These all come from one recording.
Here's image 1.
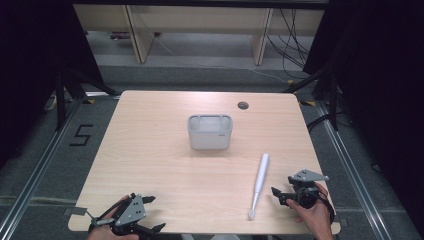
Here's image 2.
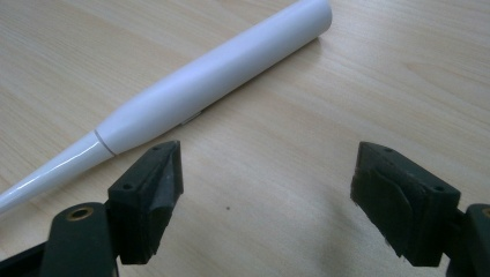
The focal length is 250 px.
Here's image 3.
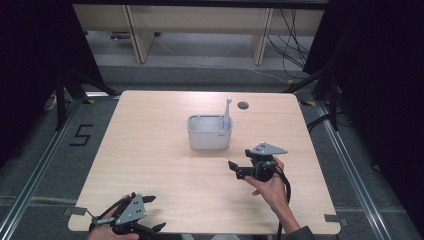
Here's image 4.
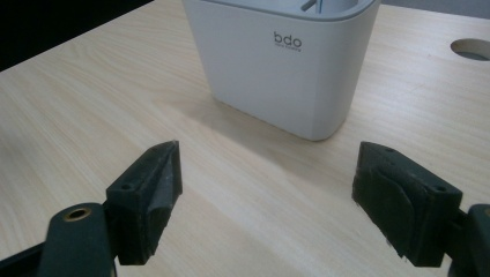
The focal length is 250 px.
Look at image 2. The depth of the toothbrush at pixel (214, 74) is fourteen centimetres.
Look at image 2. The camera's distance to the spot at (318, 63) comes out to sixteen centimetres.
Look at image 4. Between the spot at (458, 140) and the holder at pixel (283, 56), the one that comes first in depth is the holder at pixel (283, 56).
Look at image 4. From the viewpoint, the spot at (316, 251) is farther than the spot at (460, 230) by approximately ten centimetres.
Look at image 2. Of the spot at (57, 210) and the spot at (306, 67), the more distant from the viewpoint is the spot at (306, 67).
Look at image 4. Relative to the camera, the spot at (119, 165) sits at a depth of twenty-four centimetres.
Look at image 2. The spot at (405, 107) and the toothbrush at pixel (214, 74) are eleven centimetres apart.
